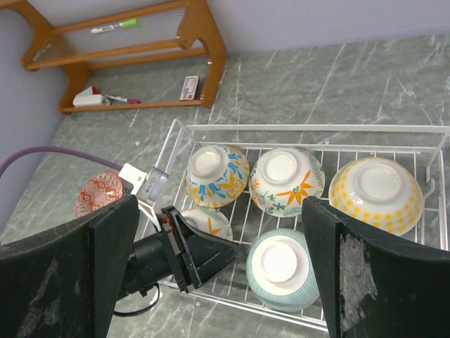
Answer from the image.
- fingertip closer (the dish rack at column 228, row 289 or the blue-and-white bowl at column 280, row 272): the blue-and-white bowl
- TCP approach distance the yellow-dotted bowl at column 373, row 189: 12 centimetres
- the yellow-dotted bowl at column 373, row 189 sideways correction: 18 centimetres right
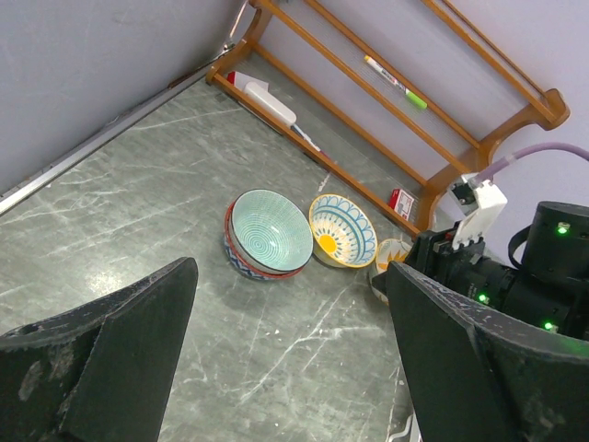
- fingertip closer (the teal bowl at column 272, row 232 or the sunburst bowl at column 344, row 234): the teal bowl
